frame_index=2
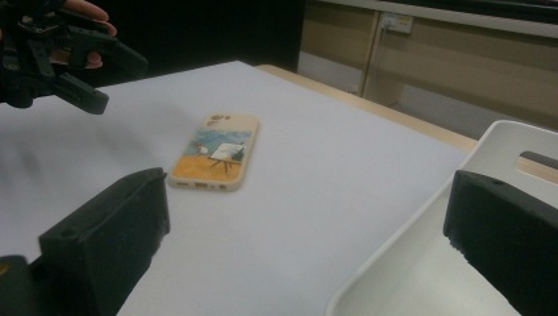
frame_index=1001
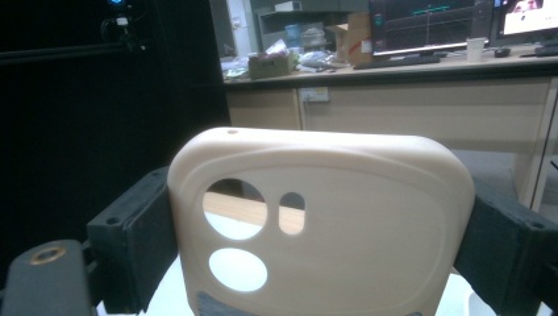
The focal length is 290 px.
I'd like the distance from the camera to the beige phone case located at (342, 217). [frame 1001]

About 7.6 centimetres.

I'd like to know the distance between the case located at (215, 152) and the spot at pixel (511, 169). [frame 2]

Approximately 30.2 centimetres.

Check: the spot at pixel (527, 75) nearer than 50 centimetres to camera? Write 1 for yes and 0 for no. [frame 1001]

0

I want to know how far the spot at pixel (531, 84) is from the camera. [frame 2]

Close to 126.5 centimetres.

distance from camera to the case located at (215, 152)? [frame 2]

Estimated at 34.4 centimetres.

